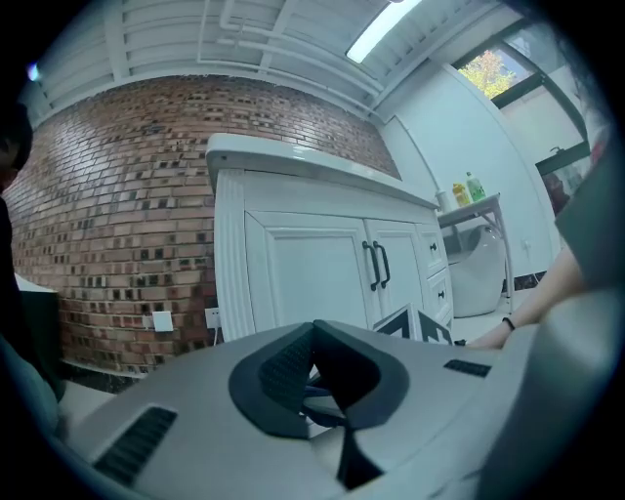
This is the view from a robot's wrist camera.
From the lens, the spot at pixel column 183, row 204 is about 58.0 cm away.
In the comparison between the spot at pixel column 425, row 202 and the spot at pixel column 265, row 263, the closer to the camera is the spot at pixel column 265, row 263.
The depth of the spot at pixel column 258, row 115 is 90.2 cm.
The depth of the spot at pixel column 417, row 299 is 43.4 cm.
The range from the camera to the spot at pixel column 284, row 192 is 29.3 cm.
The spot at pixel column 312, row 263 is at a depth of 29.1 cm.
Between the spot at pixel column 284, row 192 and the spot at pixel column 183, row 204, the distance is 65.1 cm.
